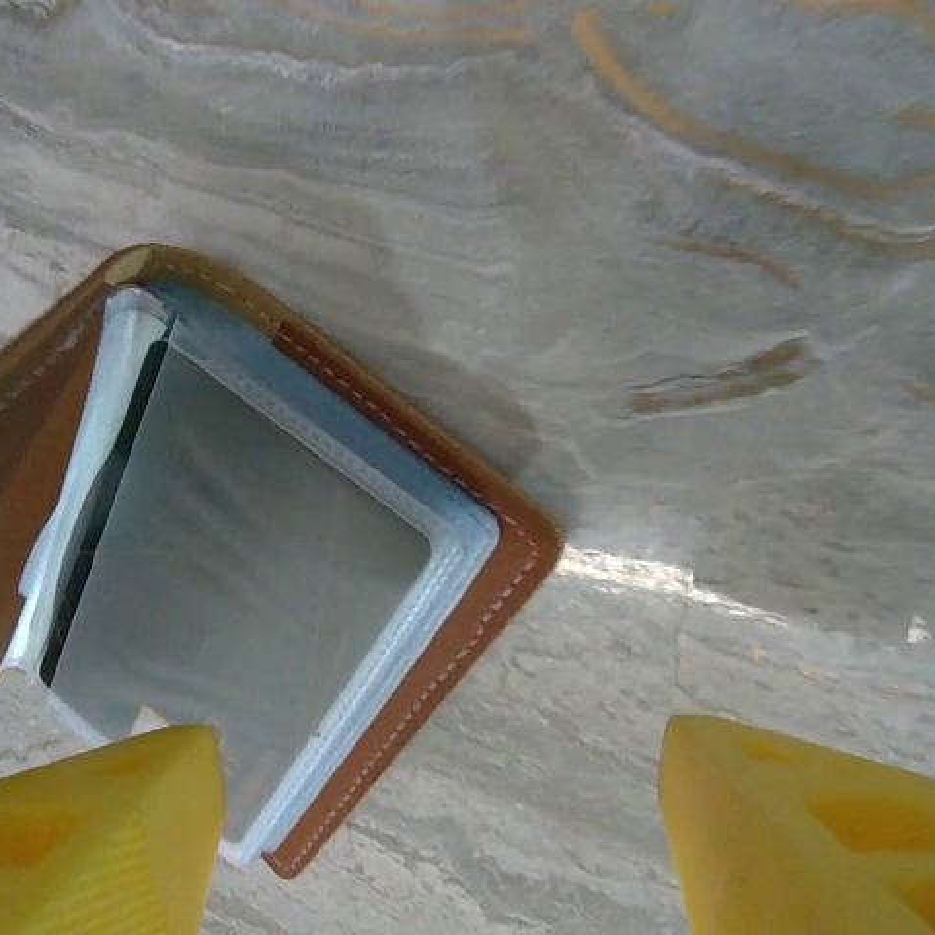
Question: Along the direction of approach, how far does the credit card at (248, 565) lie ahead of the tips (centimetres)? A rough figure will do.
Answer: 4

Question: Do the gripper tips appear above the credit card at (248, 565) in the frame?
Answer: no

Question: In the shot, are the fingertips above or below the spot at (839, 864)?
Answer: above

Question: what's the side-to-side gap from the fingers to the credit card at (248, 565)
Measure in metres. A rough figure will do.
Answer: left 0.03

